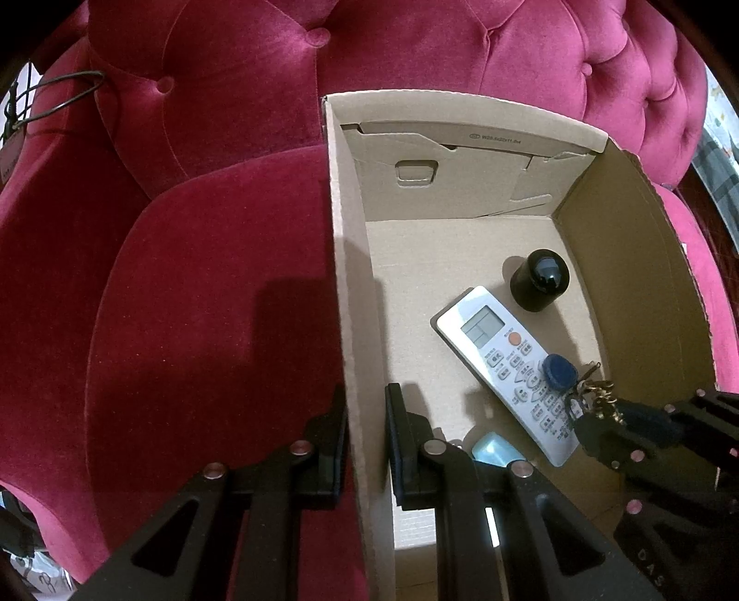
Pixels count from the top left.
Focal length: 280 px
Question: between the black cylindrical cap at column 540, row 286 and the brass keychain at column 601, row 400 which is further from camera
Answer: the black cylindrical cap

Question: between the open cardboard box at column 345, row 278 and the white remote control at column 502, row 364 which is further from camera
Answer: the white remote control

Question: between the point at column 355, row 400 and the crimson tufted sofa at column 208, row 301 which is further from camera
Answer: the crimson tufted sofa at column 208, row 301

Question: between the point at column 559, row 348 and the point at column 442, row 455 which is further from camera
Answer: the point at column 559, row 348

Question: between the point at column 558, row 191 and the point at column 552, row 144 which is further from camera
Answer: the point at column 558, row 191

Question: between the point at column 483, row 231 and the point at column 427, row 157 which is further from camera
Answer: the point at column 483, row 231

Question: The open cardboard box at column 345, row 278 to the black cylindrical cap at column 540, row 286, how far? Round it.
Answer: 15 cm

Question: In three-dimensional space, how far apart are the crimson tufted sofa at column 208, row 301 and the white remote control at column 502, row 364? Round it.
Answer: 22 cm

